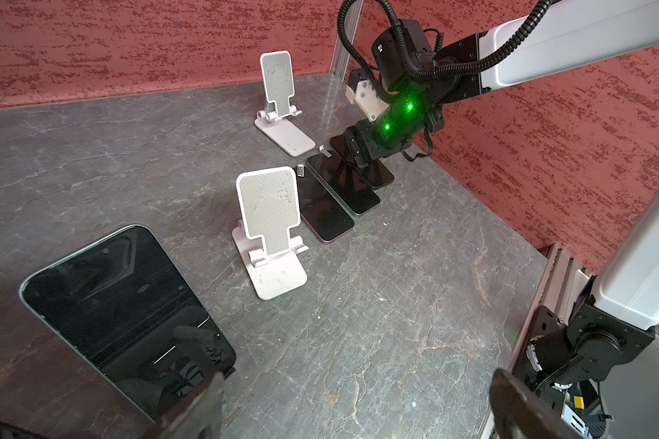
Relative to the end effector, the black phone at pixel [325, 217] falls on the left.
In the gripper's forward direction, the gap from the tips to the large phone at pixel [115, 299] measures 79 mm.
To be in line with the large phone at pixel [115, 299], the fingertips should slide 164 mm to the left.
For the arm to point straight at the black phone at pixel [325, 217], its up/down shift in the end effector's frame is 83 mm down.
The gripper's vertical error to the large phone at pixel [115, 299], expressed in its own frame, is 30 mm down.
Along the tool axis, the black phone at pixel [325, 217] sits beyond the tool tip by 330 mm.
